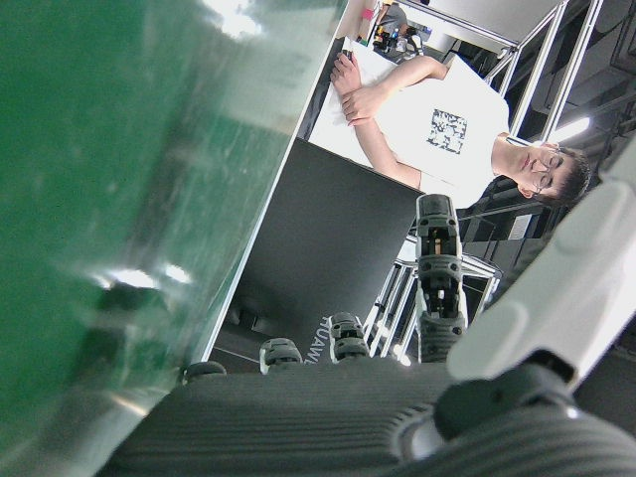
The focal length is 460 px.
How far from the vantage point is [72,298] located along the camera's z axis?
7.9 centimetres

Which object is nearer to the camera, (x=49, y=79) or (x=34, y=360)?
(x=49, y=79)

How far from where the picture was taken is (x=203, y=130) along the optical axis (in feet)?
0.37

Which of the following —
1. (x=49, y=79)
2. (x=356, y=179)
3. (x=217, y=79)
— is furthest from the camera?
(x=356, y=179)

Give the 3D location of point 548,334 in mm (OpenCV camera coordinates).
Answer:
(36, 14, 72)

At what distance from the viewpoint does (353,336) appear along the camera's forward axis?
23.7 cm

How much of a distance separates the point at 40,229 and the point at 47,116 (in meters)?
0.02

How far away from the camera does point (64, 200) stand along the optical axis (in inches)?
2.55

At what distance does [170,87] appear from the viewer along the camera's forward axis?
8.4 cm

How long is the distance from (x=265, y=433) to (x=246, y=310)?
620 mm

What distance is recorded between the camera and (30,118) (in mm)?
52

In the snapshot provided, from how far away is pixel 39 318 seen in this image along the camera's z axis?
0.07 metres

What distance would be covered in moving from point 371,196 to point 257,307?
0.789 ft

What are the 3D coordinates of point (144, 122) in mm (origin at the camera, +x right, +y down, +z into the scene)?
(-30, -21, 80)

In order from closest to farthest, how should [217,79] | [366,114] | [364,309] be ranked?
[217,79] < [364,309] < [366,114]

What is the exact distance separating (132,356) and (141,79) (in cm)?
8.4

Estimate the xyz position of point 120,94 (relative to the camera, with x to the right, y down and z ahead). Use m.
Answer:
(-0.030, -0.022, 0.068)

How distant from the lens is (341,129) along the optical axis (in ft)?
4.77

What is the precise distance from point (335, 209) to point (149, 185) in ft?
1.66

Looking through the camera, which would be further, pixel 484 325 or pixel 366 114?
pixel 366 114

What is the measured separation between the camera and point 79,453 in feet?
0.38

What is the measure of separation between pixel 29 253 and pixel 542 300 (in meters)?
0.08

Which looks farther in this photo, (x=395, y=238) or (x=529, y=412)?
(x=395, y=238)
